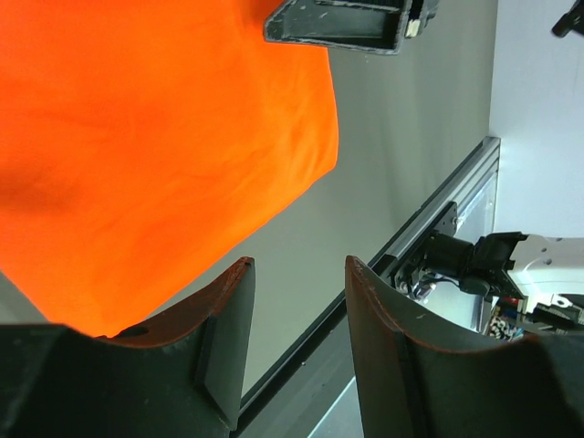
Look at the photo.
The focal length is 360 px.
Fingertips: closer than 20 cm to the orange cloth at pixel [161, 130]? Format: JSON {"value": true}
